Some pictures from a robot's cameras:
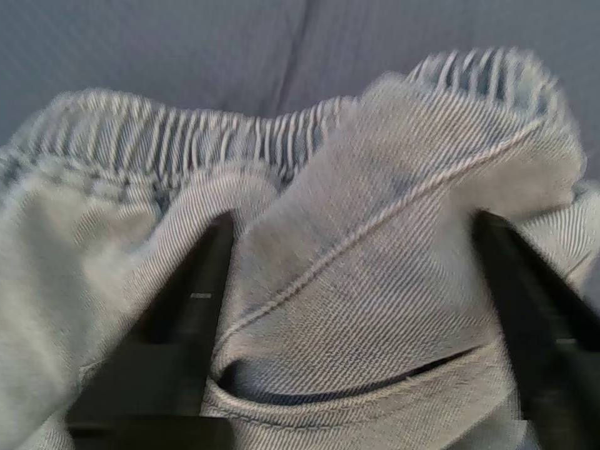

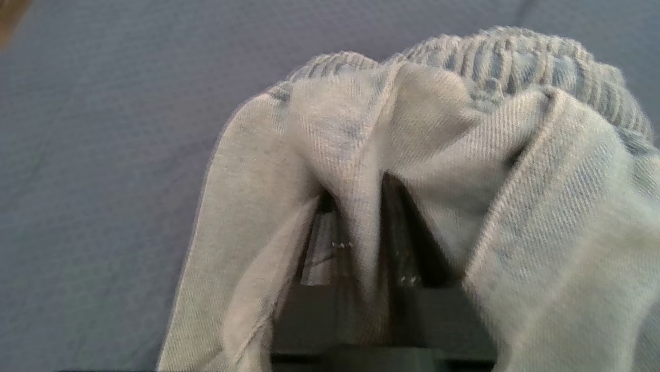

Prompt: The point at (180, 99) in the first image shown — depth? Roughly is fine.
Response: about 20 cm

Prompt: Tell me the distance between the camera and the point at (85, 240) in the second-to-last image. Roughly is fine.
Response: about 16 cm

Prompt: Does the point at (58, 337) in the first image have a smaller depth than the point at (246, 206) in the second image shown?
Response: nope

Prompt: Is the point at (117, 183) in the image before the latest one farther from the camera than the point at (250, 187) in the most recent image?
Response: yep

